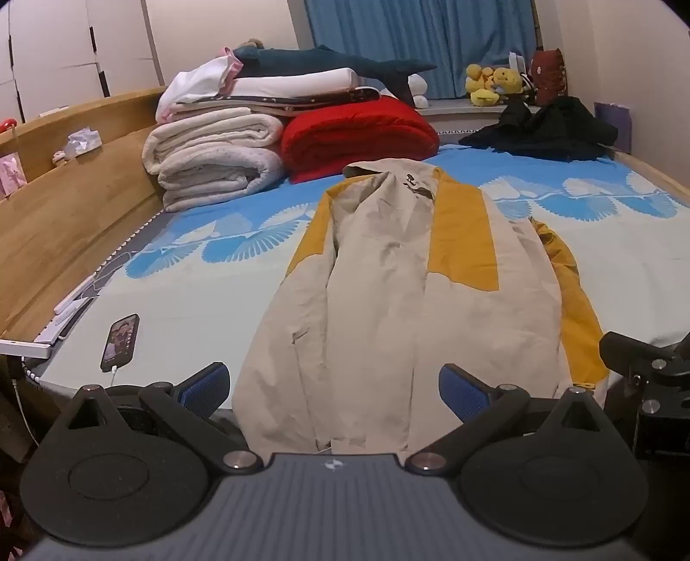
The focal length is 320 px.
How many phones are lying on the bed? There is one phone lying on the bed.
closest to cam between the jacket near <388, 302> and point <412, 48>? jacket near <388, 302>
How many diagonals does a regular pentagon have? A regular pentagon has five diagonals.
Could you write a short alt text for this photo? A robot gripper faces a bed with a garment laid out on it and folded bedding stacked at the back.
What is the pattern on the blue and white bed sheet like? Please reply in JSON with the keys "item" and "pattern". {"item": "bed sheet", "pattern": "fan-like or petal-like shapes in blue and white"}
